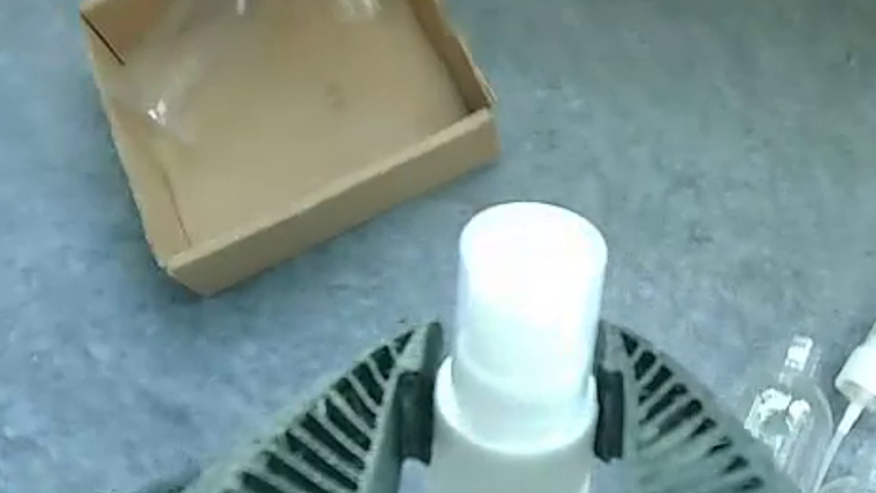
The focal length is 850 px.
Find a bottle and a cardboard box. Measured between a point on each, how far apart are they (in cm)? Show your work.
Bottle: pixel (790, 418), depth ≈ 35.2 cm
Cardboard box: pixel (336, 121), depth ≈ 42.2 cm
Offset across the image ≈ 23.9 cm
Depth offset = 42.2 - 35.2 = 7.0 cm
Straight-line distance = sqrt(offset across the image^2 + depth offset^2) = sqrt(23.9^2 + 7.0^2) = 24.9 cm
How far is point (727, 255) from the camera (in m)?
0.383
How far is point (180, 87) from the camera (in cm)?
43.6
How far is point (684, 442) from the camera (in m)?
0.101
